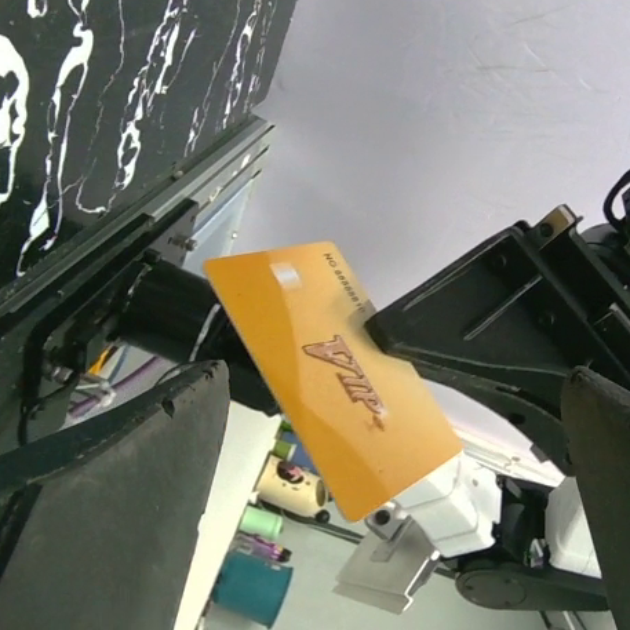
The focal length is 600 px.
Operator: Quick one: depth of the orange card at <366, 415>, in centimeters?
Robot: In camera coordinates, the orange card at <366, 415> has a depth of 17.4 centimeters.
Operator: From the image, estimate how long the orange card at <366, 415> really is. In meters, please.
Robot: The longest side of the orange card at <366, 415> is approximately 0.083 meters.
